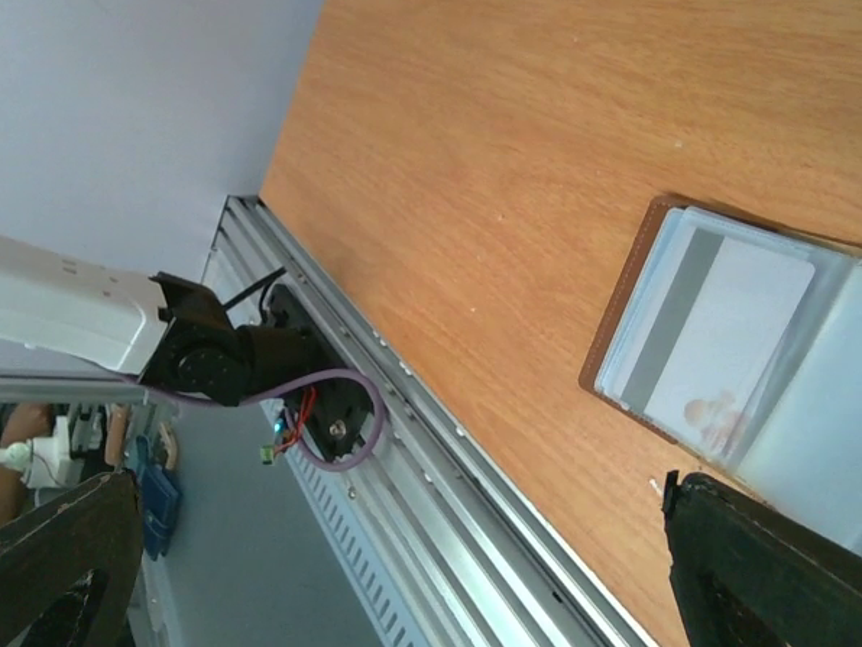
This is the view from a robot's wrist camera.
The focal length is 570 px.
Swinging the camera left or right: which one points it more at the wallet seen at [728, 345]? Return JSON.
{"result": "right"}

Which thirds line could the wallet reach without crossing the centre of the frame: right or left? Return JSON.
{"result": "right"}

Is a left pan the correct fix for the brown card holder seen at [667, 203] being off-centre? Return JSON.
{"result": "no"}

